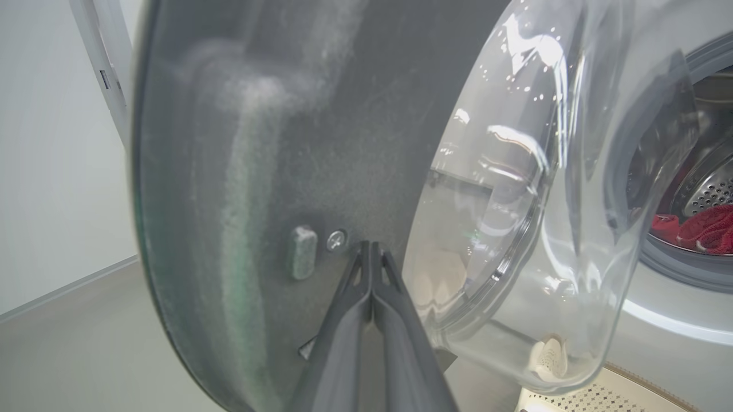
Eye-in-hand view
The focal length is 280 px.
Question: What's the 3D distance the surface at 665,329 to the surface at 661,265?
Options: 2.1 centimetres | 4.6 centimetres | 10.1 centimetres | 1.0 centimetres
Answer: 10.1 centimetres

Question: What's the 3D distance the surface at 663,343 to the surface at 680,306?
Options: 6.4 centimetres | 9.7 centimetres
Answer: 6.4 centimetres

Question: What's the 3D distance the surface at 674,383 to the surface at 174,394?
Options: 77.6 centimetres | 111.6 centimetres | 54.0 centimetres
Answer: 77.6 centimetres

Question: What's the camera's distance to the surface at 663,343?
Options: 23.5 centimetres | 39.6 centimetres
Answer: 39.6 centimetres

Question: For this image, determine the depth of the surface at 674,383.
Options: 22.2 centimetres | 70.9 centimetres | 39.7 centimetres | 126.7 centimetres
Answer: 39.7 centimetres

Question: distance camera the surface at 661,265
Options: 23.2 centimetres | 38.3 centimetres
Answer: 38.3 centimetres

